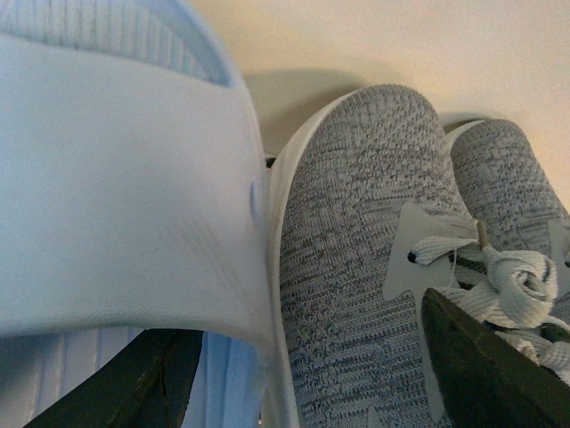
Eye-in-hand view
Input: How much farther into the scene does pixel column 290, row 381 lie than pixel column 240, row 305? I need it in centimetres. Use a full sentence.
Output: Pixel column 290, row 381 is farther from the camera than pixel column 240, row 305 by 4.3 cm.
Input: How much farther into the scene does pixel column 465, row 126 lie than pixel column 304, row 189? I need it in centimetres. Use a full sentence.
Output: Pixel column 465, row 126 is farther from the camera than pixel column 304, row 189 by 7.1 cm.
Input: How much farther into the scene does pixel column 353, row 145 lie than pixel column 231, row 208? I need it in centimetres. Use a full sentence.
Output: Pixel column 353, row 145 is farther from the camera than pixel column 231, row 208 by 5.9 cm.
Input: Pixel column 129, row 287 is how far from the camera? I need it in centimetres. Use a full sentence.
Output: The z-distance from the camera to pixel column 129, row 287 is 6.6 cm.
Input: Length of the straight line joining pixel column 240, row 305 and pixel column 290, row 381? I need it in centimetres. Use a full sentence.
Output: The direct distance between pixel column 240, row 305 and pixel column 290, row 381 works out to 5.7 cm.
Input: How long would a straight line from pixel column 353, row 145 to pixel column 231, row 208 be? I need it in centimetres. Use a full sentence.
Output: The distance from pixel column 353, row 145 to pixel column 231, row 208 is 7.6 cm.
